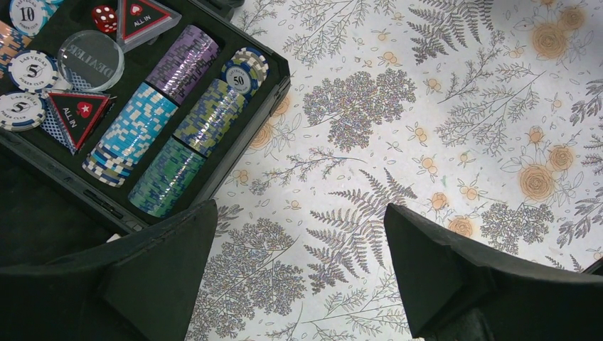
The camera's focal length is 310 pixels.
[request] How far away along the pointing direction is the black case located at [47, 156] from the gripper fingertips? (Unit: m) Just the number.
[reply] 0.111
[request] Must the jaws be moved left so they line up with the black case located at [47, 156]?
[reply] Yes.
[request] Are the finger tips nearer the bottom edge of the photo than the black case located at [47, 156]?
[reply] Yes.
